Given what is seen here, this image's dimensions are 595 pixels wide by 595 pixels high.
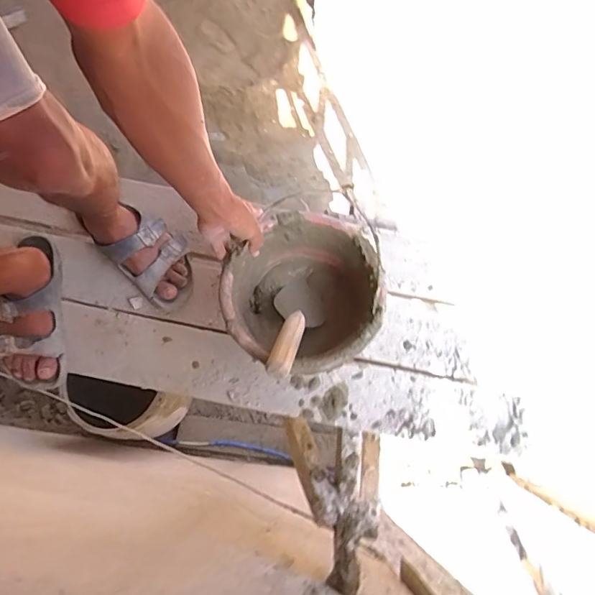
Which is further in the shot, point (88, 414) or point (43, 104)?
point (88, 414)

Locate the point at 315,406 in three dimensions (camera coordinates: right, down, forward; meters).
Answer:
(0.032, 0.189, 0.816)

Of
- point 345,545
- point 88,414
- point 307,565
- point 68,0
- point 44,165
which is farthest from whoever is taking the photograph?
point 88,414

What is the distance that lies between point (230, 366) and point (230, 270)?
7.84 inches

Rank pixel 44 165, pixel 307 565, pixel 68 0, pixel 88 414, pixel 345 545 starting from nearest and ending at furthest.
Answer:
1. pixel 68 0
2. pixel 44 165
3. pixel 345 545
4. pixel 307 565
5. pixel 88 414

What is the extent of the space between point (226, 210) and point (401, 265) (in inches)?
16.71

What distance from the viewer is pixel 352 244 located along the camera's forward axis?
0.76 meters

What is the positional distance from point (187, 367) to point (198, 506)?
2.422 ft

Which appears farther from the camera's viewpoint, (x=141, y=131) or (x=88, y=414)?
(x=88, y=414)

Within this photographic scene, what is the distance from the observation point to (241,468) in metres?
2.54

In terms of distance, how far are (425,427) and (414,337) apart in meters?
0.16

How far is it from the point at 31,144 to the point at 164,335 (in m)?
0.47

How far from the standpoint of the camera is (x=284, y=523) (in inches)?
47.09

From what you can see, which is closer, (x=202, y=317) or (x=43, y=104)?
(x=43, y=104)

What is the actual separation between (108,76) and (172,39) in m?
0.06

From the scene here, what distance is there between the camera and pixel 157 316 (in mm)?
853

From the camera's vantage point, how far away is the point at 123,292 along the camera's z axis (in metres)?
0.86

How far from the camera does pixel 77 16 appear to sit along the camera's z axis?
30.6 centimetres

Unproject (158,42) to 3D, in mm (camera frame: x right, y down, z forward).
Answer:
(-115, -211, 389)

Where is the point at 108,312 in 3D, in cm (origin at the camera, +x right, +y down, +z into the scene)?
(-33.8, 2.8, 84.1)

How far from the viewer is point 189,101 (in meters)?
0.44

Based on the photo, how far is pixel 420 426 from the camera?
0.82m

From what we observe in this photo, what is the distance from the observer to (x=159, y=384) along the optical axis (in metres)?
0.81
